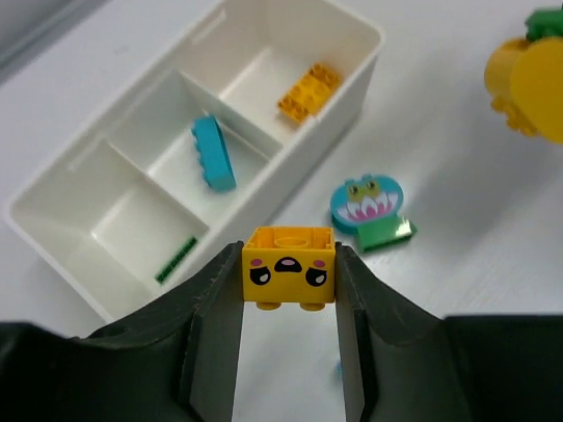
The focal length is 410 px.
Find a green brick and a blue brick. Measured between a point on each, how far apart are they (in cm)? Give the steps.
Green brick: pixel (377, 234), depth ≈ 33.8 cm
Blue brick: pixel (211, 146), depth ≈ 36.3 cm
Difference across the image ≈ 16.3 cm
Depth difference = 36.3 - 33.8 = 2.5 cm
Straight-line distance = √(difference across the image² + depth difference²) = √(16.3² + 2.5²) = 16.5 cm
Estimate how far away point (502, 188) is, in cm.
37.5
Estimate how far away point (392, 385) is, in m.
0.052
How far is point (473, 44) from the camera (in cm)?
42.7
